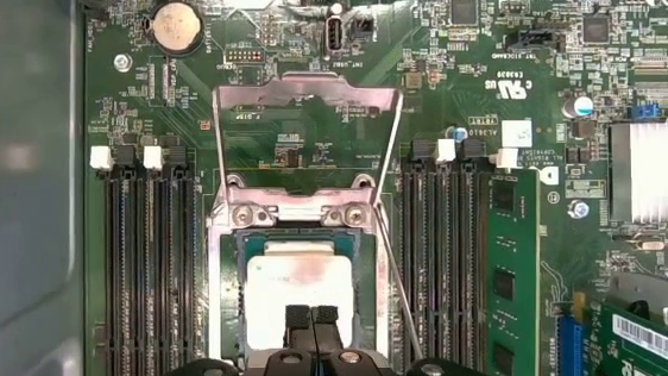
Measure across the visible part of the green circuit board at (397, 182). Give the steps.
Actual size ≈ 22.3 cm
Opposite edges: (86, 184), (608, 181)
Size in the image = sqrt((608 - 86)^2 + (184 - 181)^2) = 522 px
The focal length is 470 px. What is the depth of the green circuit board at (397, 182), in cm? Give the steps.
Distance = focal length * actual size / size in the image = 470 * 22.3 / 522 = 20.1 cm
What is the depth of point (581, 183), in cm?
20.2
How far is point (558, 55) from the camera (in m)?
0.203
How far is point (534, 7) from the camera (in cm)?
20.3
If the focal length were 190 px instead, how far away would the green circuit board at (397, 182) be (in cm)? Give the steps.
Distance = focal length * actual size / size in the image = 190 * 22.3 / 522 = 8.1 cm
